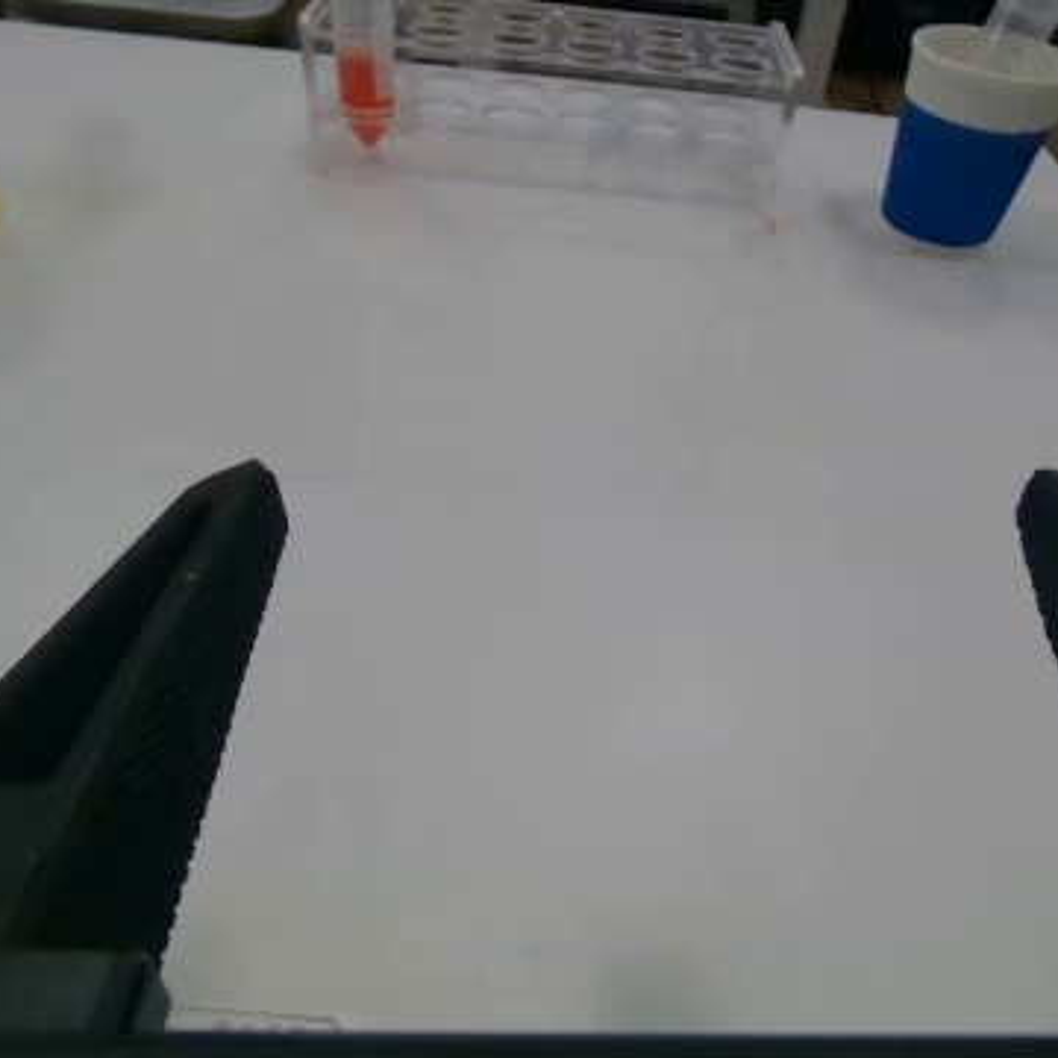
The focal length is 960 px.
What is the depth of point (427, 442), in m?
0.344
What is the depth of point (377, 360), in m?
0.378
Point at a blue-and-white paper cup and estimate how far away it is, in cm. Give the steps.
Pixel: (983, 113)
Edges: (952, 249), (994, 72)
Apparent span = √((994 − 952)² + (249 − 72)²) = 182 px
Real span ≈ 8.6 cm
Depth = focal length × real span ÷ apparent span = 960 × 8.6 ÷ 182 = 45.4 cm
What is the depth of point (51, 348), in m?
0.364
